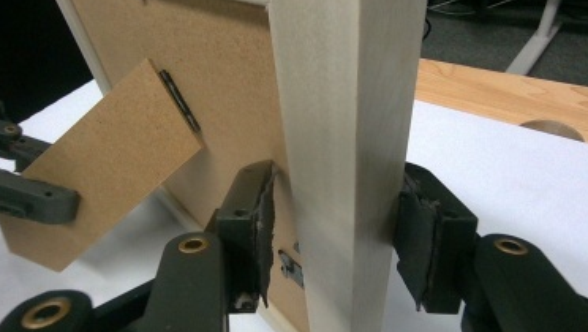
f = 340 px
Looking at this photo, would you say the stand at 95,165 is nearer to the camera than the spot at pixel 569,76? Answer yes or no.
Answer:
Yes.
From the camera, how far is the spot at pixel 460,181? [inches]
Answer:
10
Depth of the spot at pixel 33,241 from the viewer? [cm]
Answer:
21
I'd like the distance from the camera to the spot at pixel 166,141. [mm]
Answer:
173
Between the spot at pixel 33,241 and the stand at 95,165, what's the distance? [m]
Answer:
0.08
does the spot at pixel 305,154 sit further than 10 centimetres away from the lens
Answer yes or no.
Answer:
No.
